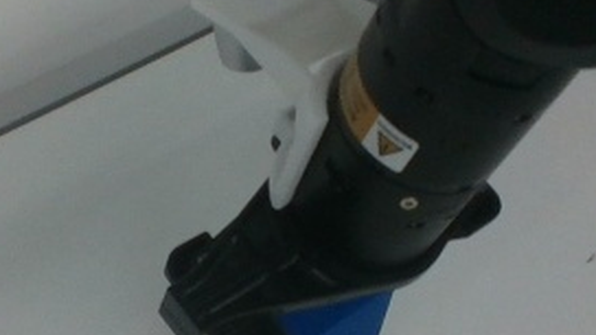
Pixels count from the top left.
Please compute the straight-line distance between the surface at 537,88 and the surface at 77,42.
It comes to 57.0 cm.
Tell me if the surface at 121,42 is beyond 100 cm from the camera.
No.
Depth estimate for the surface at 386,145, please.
About 29.0 cm.
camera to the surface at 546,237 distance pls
63.4 cm.
